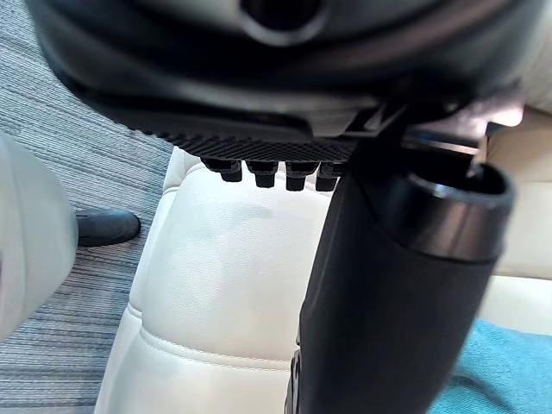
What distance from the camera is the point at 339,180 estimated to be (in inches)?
2.41

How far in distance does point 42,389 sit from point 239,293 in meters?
0.53

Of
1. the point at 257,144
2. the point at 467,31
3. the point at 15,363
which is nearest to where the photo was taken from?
the point at 467,31

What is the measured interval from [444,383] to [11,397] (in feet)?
2.38

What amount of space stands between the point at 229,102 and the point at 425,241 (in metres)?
0.04

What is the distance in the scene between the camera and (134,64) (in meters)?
0.04

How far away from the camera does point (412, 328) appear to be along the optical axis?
0.05 m

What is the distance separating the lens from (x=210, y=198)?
27.1 cm

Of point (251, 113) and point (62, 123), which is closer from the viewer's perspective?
point (251, 113)

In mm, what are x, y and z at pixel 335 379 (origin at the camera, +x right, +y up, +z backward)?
(11, -38, -61)

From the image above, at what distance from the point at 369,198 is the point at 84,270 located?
63.5 centimetres

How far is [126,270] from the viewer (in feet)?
1.80

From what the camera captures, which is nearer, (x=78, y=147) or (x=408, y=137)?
(x=408, y=137)

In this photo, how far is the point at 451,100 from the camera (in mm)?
48

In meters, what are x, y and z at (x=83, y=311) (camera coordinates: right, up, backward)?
(-0.409, -0.182, -0.514)

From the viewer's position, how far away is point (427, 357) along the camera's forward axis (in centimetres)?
5.4

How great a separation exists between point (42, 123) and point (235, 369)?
576 millimetres

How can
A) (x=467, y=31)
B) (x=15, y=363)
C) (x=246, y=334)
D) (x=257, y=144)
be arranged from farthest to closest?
1. (x=15, y=363)
2. (x=246, y=334)
3. (x=257, y=144)
4. (x=467, y=31)

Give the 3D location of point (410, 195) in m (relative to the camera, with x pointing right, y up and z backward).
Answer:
(0.022, 0.004, -0.045)

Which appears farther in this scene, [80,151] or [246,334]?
[80,151]

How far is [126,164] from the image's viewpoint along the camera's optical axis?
549 mm

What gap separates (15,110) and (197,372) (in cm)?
58.3

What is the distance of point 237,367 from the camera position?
0.24 meters
